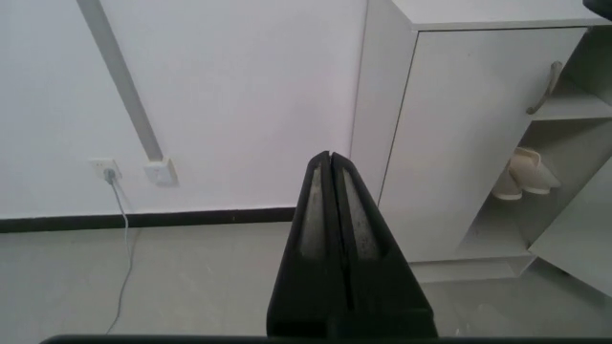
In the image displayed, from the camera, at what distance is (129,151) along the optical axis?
1.005m

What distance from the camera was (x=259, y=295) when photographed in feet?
3.504

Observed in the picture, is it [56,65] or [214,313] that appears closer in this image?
[56,65]

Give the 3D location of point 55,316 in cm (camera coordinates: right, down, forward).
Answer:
(-81.7, 46.2, 102.3)

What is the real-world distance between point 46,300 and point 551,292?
173.6cm

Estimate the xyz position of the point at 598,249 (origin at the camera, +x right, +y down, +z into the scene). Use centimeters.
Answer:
(80.5, 20.2, 85.1)

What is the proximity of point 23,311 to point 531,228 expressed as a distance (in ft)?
5.530

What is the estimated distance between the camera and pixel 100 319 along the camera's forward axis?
1015 mm

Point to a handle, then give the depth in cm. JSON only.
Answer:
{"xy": [553, 81], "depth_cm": 54.8}

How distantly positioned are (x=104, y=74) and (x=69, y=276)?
0.761m

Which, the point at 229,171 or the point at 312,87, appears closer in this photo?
the point at 312,87

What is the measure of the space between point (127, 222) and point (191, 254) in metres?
0.284

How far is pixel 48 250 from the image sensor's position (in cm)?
118.5

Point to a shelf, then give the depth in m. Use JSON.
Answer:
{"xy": [574, 100], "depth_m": 0.764}

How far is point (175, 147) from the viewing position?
100.4cm

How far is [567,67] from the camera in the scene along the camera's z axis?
2.770 ft

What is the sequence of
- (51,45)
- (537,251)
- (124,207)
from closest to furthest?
(51,45)
(537,251)
(124,207)

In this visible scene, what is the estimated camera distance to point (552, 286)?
1.093 meters

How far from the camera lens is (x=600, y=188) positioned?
2.539 ft
